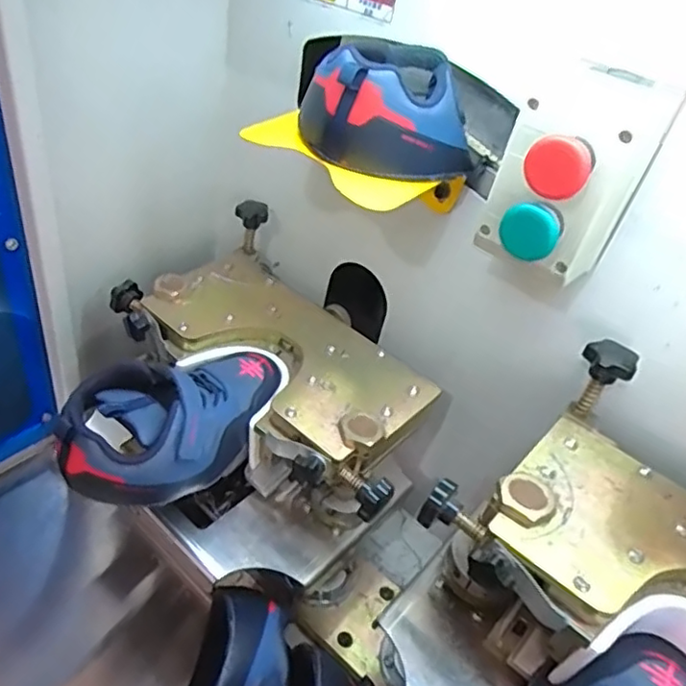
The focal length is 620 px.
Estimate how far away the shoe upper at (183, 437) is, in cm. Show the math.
Opposite edges: (60, 410), (279, 390)
Real span ~ 18.2 cm
Span in the image = sqrt((279 - 60)**2 + (410 - 390)**2) = 220 px
Depth = focal length * real span / span in the image = 620 * 18.2 / 220 = 51.3 cm
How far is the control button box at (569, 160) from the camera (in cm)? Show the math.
Opposite edges: (623, 68), (521, 261)
Real span ~ 14.3 cm
Span in the image = sqrt((623 - 521)**2 + (261 - 68)**2) = 218 px
Depth = focal length * real span / span in the image = 620 * 14.3 / 218 = 40.7 cm
